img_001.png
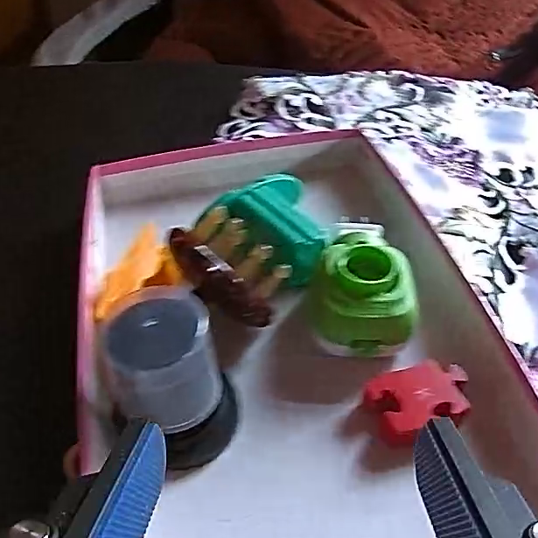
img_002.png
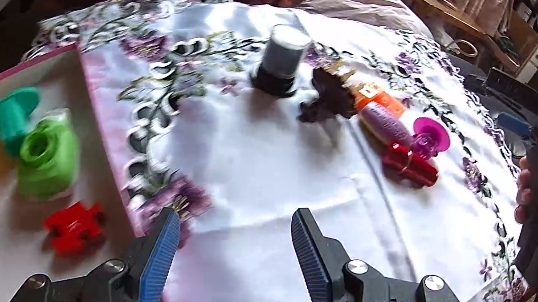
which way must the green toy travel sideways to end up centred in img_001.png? left
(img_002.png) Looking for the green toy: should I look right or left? left
